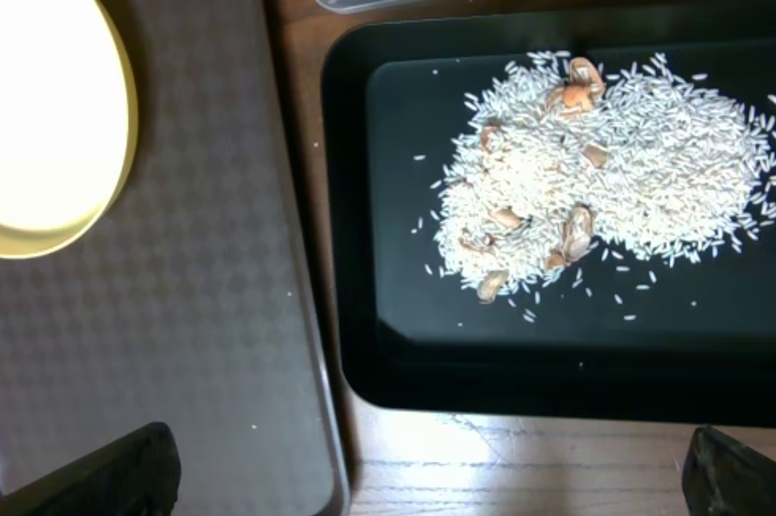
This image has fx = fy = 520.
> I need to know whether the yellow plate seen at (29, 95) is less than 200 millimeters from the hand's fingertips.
no
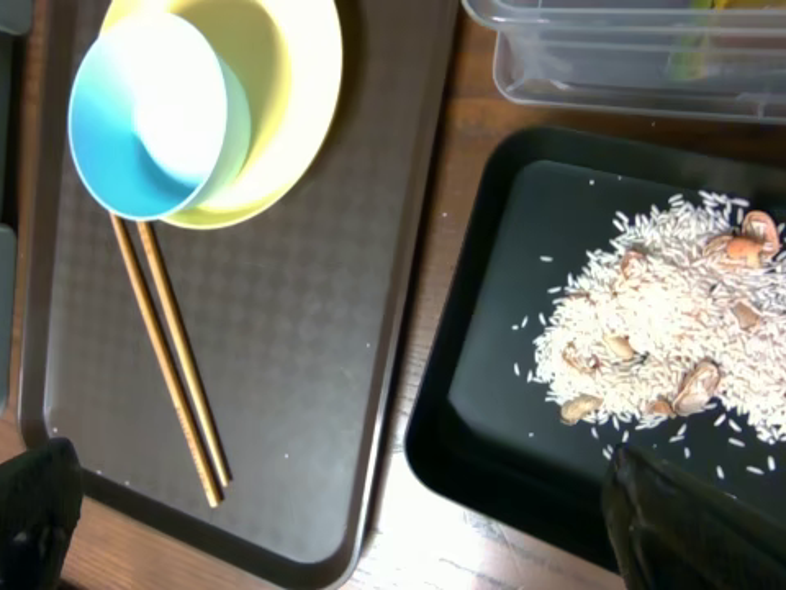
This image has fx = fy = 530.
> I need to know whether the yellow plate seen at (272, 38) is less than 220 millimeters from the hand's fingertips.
no
